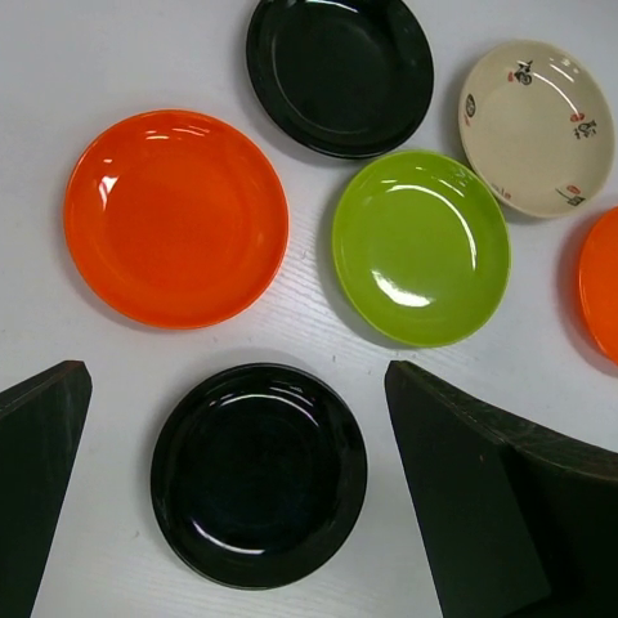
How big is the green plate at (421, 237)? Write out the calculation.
Physical span: about 14.8 cm
Edge pixels: (421, 152), (421, 345)
Apparent span = 345 - 152 = 193 px
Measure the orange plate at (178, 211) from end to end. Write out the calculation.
Physical span: about 15.0 cm
Edge pixels: (65, 219), (287, 219)
Apparent span = 287 - 65 = 222 px
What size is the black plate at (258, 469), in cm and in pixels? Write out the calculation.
Physical span: about 14.7 cm
Edge pixels: (258, 365), (258, 587)
Apparent span = 587 - 365 = 222 px
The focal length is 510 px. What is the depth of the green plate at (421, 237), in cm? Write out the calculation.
Depth = focal length * physical span / apparent span = 510 * 14.8 / 193 = 39.1 cm
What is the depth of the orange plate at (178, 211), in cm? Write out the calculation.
Depth = focal length * physical span / apparent span = 510 * 15.0 / 222 = 34.5 cm
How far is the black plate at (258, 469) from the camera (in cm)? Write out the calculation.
Depth = focal length * physical span / apparent span = 510 * 14.7 / 222 = 33.8 cm
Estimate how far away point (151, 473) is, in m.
0.326
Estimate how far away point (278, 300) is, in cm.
36.6
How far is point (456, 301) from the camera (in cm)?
39.3
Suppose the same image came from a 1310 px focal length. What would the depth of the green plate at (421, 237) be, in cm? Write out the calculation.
Depth = focal length * physical span / apparent span = 1310 * 14.8 / 193 = 100.5 cm
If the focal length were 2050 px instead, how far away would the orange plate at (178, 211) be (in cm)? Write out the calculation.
Depth = focal length * physical span / apparent span = 2050 * 15.0 / 222 = 138.5 cm
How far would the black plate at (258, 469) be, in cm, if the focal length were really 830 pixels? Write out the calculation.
Depth = focal length * physical span / apparent span = 830 * 14.7 / 222 = 55.0 cm
